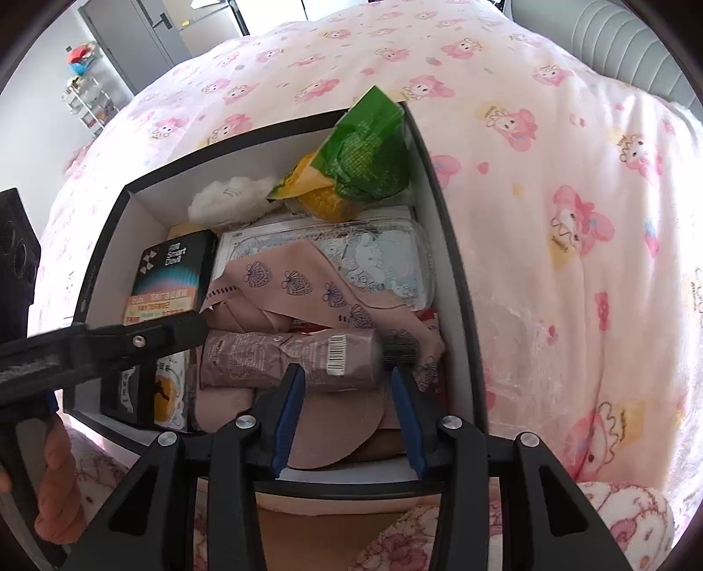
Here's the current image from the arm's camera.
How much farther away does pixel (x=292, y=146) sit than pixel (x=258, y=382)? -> 4.6 centimetres
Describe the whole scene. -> A black gripper with two dark blue fingertips reaches over an open, black-rimmed box on a bed with pale pink cartoon-print bedding. The box holds a jumble of things, including a dusty pink fabric item, a wrapped package with a barcode, a clear case, and a green and yellow packet. Behind the bed are a grey padded surface, a grey door and a small white rack.
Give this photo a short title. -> Gripper over a box of items
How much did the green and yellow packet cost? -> Can't tell from the photo.
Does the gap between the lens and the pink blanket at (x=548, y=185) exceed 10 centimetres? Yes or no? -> yes
